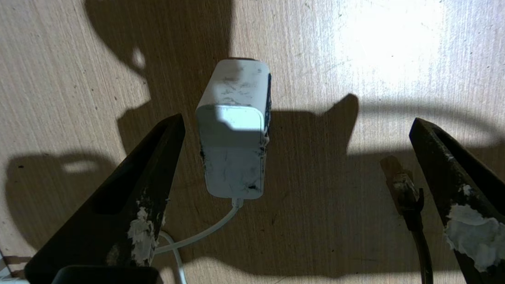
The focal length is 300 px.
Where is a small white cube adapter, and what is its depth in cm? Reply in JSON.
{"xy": [233, 135], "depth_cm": 12.4}
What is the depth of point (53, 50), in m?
0.168
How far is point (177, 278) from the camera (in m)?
0.228
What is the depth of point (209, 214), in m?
0.208
